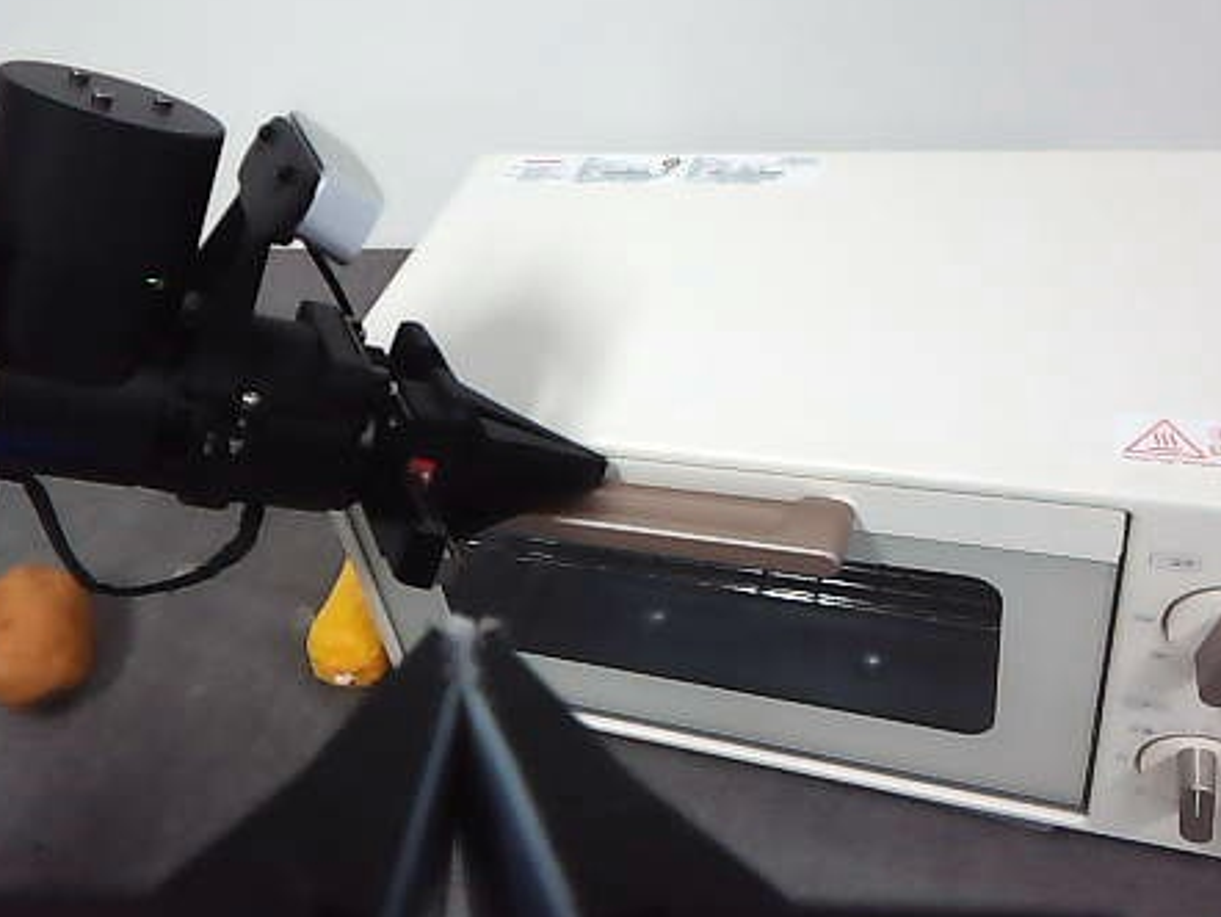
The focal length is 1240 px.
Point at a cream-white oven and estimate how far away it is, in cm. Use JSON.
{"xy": [962, 515], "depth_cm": 40.0}
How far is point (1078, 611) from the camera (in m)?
0.41
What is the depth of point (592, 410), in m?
0.46
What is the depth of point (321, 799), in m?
0.09
